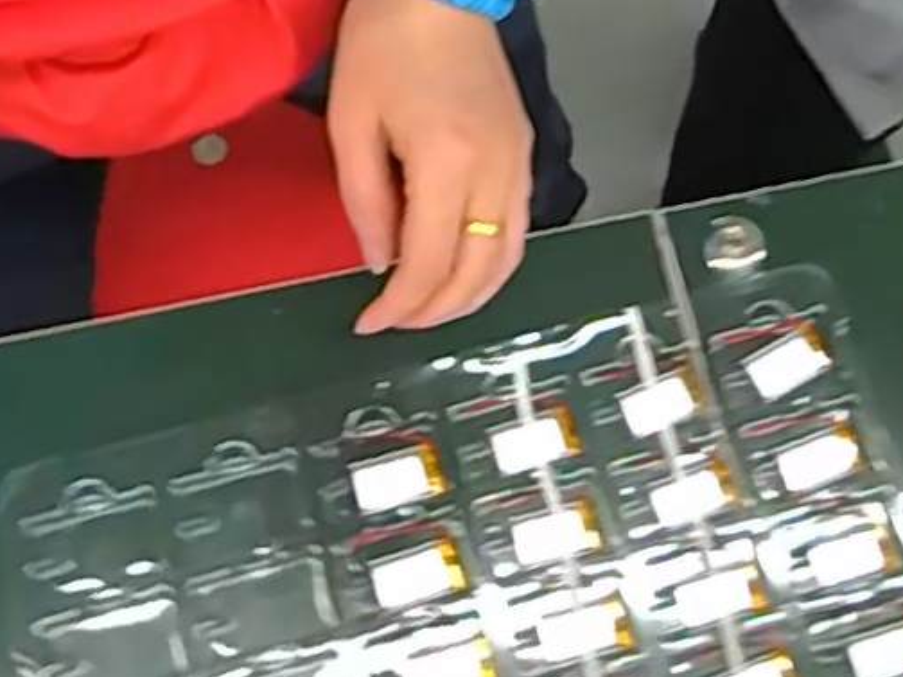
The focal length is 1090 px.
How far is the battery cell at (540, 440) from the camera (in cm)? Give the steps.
Edge pixels: (494, 459), (574, 426)
True size ≈ 3.4 cm
Apparent size = √((574 − 494)² + (459 − 426)²) = 87 px
Depth = focal length × true size / apparent size = 1090 × 3.4 / 87 = 42.6 cm
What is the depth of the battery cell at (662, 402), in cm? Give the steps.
Edge pixels: (625, 421), (691, 391)
True size ≈ 2.9 cm
Apparent size = √((691 − 625)² + (421 − 391)²) = 72 px
Depth = focal length × true size / apparent size = 1090 × 2.9 / 72 = 43.9 cm
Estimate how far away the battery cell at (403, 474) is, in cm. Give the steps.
Edge pixels: (353, 494), (439, 466)
True size ≈ 3.5 cm
Apparent size = √((439 − 353)² + (494 − 466)²) = 90 px
Depth = focal length × true size / apparent size = 1090 × 3.5 / 90 = 42.4 cm
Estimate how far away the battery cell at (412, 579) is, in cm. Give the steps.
Edge pixels: (373, 591), (460, 563)
True size ≈ 3.5 cm
Apparent size = √((460 − 373)² + (591 − 563)²) = 91 px
Depth = focal length × true size / apparent size = 1090 × 3.5 / 91 = 41.9 cm
